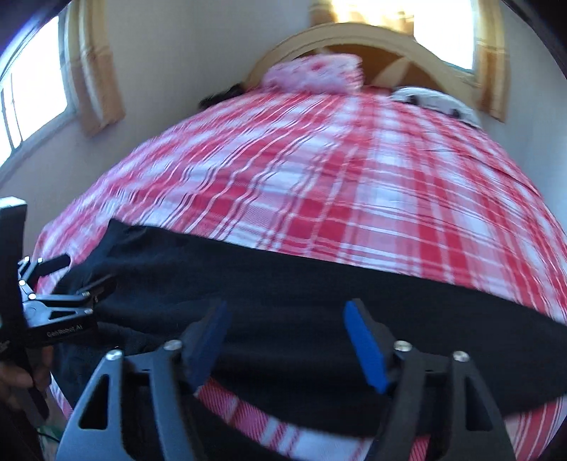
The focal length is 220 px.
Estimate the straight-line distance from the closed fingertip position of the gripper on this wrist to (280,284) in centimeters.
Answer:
7.5

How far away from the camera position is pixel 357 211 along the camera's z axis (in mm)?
278

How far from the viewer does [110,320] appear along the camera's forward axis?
0.172m

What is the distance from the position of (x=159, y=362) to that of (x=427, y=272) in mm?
243

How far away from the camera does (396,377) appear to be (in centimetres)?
5.6

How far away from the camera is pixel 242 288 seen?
0.205m

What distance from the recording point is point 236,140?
0.485m

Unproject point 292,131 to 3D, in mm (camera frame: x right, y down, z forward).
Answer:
(19, -282, 502)

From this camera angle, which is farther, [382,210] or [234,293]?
[382,210]

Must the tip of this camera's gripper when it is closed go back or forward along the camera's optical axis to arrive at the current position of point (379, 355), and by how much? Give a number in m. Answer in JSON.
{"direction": "back", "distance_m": 0.062}

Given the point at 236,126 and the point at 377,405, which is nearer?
the point at 377,405

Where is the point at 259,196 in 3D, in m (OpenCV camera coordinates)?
(-0.037, -0.068, 0.315)

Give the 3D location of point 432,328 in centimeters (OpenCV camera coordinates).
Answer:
(13.1, 7.6, 15.1)

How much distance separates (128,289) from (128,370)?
19.6cm

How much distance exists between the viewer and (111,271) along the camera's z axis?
0.222 metres

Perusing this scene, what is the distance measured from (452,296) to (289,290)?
0.553 feet

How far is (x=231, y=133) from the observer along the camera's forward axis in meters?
0.529

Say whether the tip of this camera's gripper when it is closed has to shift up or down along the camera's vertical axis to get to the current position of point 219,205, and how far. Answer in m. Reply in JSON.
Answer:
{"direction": "up", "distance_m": 0.093}

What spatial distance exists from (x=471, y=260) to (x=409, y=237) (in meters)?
0.093

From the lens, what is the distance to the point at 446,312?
6.23 inches

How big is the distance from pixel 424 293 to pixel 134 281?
1.043 ft

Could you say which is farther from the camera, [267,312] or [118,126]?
[118,126]

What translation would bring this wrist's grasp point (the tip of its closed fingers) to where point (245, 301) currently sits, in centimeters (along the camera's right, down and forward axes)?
(-3.7, 1.7, 6.5)

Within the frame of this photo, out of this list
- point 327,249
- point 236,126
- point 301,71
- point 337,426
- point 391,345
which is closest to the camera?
point 391,345

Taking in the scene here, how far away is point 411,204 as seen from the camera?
0.283 m

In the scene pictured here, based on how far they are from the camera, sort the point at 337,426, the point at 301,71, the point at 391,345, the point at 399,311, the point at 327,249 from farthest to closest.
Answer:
the point at 301,71 > the point at 327,249 > the point at 399,311 > the point at 337,426 > the point at 391,345

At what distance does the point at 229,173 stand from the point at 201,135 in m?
0.312
